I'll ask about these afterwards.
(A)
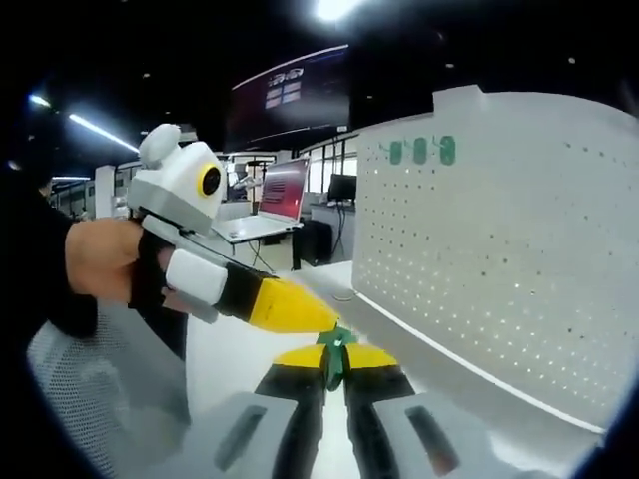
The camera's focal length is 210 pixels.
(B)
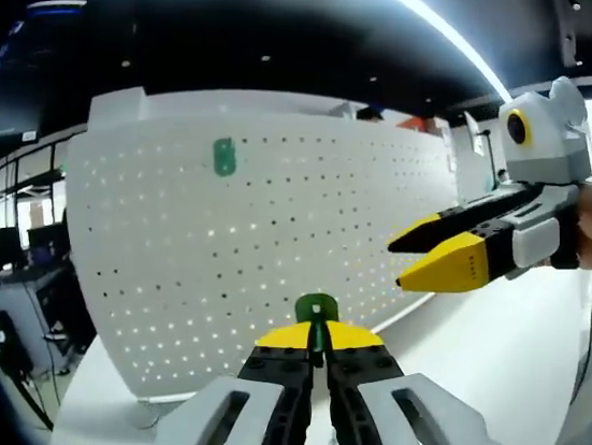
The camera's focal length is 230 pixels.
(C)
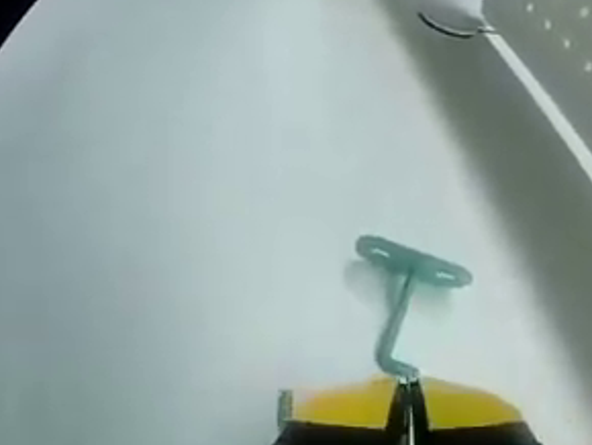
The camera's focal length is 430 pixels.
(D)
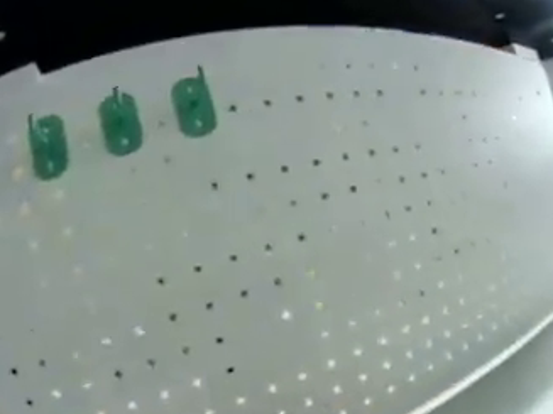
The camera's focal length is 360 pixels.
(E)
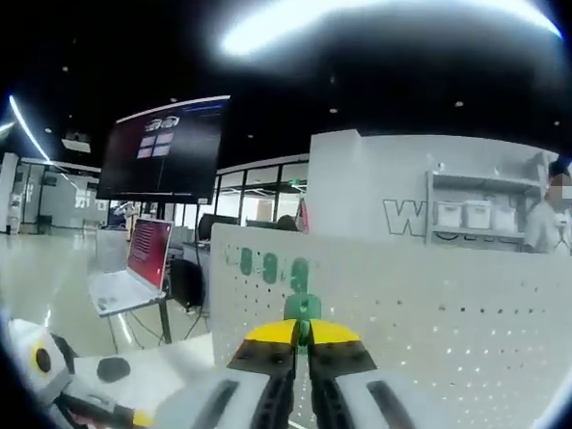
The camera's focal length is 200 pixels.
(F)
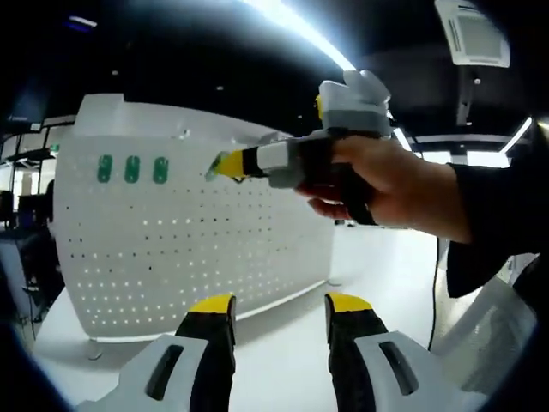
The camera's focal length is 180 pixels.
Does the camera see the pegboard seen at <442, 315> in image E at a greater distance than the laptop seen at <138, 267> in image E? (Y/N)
N
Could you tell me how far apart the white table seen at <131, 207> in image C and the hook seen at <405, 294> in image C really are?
0.115 meters
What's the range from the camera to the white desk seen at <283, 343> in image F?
0.277 meters
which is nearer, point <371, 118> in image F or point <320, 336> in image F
Point <371, 118> in image F
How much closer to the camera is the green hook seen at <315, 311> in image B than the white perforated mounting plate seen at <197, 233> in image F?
0.180 meters
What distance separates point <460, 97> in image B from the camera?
3.039 meters
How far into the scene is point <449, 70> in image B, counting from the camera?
2.288 meters
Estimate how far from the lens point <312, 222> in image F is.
0.506 meters
